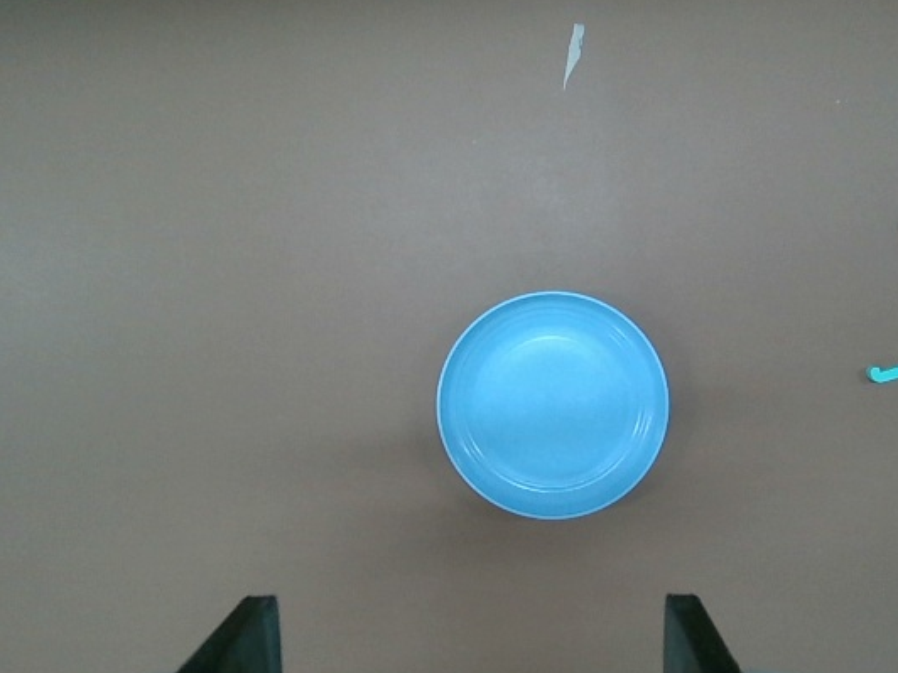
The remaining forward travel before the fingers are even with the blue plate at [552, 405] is 41.0 cm.
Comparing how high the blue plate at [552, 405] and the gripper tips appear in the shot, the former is higher.
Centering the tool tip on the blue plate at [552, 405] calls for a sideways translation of 4.3 cm to the right.
